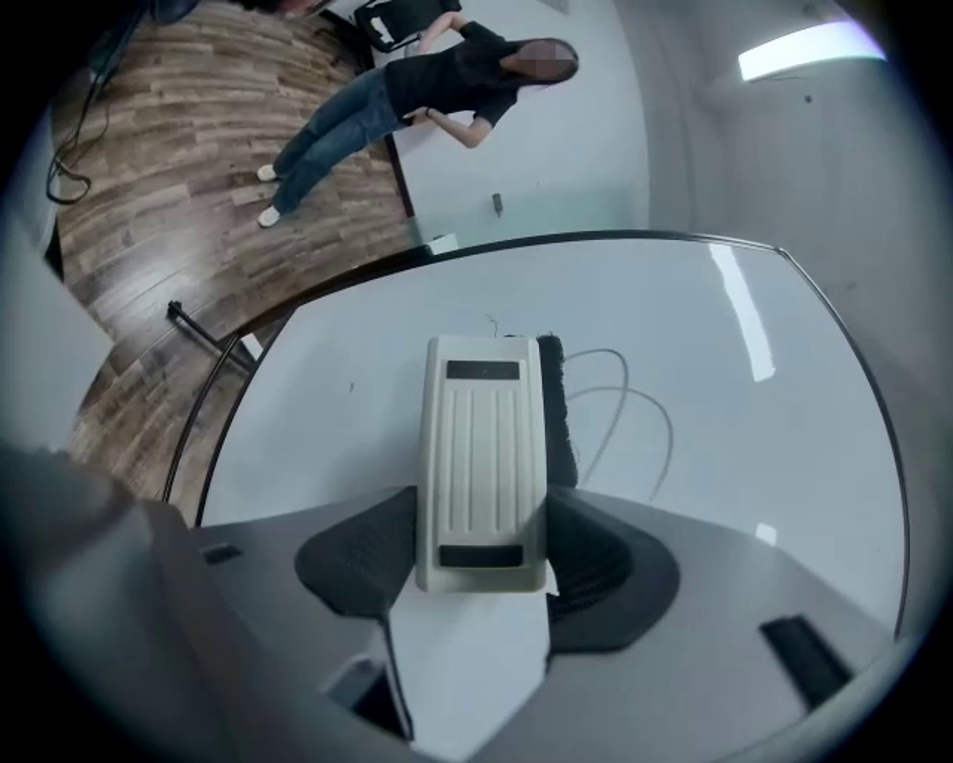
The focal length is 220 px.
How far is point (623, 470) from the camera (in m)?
0.114
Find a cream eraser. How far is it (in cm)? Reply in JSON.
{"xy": [480, 447], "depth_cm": 9.0}
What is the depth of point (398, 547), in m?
0.070
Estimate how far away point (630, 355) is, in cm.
15.0
